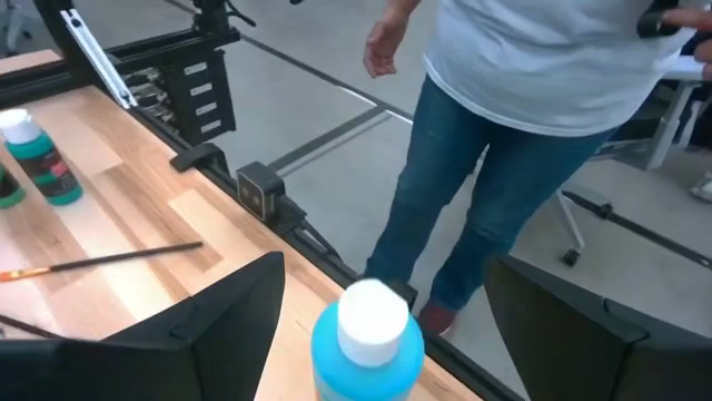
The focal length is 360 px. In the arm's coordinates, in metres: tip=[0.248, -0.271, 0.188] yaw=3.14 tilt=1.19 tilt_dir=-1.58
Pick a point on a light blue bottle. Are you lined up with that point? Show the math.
Light blue bottle: pixel (367, 345)
Spot straight below the gripper: (384, 325)
Offset right in the image ~ -0.006 m
Offset up in the image ~ -0.006 m
Image right, in the arm's axes = (cos(yaw), sin(yaw)) = (cos(3.14), sin(3.14)) = (-1.000, 0.002)
Image up, in the arm's axes = (-sin(yaw), cos(yaw)) = (-0.002, -1.000)
Move = offset right * image right + offset up * image up = -0.006 * (-1.000, 0.002) + (-0.006) * (-0.002, -1.000) = (0.006, 0.006) m
Goal = tip + move = (0.248, -0.271) + (0.006, 0.006) = (0.254, -0.265) m
Length of the move = sqrt(0.006**2 + 0.006**2) = 0.008 m
Lined up (within 0.02 m)? 0.008 < 0.02, so yes
